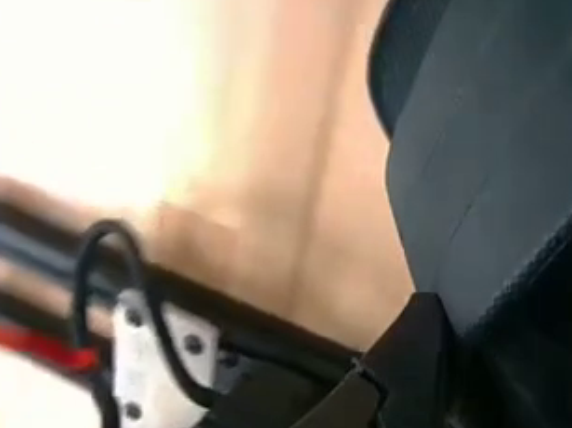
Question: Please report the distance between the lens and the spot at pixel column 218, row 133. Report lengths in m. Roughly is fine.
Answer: Around 0.25 meters.

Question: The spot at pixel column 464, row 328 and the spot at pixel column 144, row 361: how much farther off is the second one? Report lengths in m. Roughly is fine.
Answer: Around 0.18 meters.

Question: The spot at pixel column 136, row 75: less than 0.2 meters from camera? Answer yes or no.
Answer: No.

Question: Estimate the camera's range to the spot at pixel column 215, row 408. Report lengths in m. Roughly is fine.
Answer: Around 0.22 meters.

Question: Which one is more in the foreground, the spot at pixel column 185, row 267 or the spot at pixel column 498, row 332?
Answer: The spot at pixel column 498, row 332.

